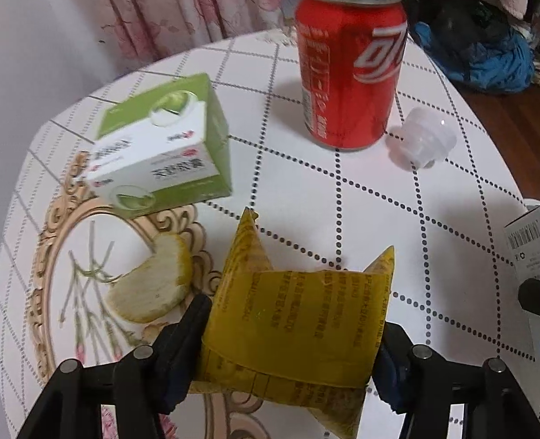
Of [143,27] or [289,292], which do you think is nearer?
[289,292]

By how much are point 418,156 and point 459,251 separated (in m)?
0.070

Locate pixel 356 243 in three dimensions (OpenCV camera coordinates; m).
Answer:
(0.053, 0.014, 0.162)

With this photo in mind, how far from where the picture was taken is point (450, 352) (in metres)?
0.122

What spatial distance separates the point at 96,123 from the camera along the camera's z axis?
0.266 meters

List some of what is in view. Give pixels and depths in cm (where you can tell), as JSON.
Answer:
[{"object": "clear plastic cap", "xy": [421, 138]}, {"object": "red soda can", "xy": [348, 67], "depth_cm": 12.5}, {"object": "crumpled yellow wrapper", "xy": [301, 316], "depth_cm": 8.0}]

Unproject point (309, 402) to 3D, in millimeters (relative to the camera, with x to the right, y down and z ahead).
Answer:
(12, 58, 72)

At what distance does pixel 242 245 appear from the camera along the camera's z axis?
98mm

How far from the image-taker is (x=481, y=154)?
17.1 centimetres

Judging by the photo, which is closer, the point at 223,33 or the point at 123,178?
the point at 123,178

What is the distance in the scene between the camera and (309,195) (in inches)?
7.11

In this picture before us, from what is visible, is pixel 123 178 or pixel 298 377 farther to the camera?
pixel 123 178

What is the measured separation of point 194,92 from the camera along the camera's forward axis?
16.0 cm

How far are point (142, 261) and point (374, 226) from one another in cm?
16.2

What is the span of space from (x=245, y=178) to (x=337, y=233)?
7.6cm

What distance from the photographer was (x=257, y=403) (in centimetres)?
13.2

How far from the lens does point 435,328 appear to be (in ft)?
0.430

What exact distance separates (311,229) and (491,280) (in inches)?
5.12
